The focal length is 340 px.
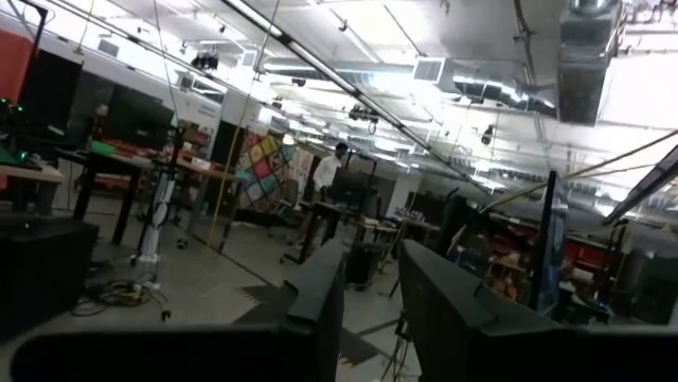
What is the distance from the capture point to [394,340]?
3361 millimetres

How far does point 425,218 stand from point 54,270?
4275 mm

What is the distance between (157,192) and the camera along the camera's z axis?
3.380 metres

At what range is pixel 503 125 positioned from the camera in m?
4.811

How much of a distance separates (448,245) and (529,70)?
11.000 feet

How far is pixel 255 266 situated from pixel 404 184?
2.516 m

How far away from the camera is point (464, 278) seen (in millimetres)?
77

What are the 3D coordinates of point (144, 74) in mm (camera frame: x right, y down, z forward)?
(-2607, -1579, 4496)

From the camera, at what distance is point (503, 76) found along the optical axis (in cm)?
366.6

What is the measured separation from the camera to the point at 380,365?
110.16 inches

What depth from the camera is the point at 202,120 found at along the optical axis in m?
4.899

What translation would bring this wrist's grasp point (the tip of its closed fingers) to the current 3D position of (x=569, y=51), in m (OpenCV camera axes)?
(1.698, -1.091, 2.441)

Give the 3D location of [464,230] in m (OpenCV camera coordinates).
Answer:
(0.422, 0.125, 1.181)

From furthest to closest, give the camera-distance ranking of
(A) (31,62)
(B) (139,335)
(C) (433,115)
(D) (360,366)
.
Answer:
(C) (433,115)
(A) (31,62)
(D) (360,366)
(B) (139,335)

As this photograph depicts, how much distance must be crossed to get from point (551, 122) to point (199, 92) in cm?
465.0

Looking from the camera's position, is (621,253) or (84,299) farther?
(621,253)

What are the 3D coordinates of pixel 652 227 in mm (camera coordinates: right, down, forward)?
(3854, 411, 4221)

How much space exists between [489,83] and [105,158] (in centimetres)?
374.1

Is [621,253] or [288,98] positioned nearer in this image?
[621,253]

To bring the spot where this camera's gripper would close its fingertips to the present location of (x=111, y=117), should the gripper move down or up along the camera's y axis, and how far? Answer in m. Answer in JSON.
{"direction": "up", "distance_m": 0.621}

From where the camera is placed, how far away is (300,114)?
5.390m

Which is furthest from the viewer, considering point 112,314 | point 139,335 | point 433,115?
point 433,115

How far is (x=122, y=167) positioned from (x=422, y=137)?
13.075 ft

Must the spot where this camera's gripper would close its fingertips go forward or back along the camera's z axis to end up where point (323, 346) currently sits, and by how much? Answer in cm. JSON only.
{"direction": "back", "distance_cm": 4.5}

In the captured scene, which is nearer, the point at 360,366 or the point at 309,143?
the point at 360,366

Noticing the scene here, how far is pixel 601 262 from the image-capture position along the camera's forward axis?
427.1 centimetres

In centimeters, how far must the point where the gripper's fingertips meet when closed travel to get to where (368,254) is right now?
471.7
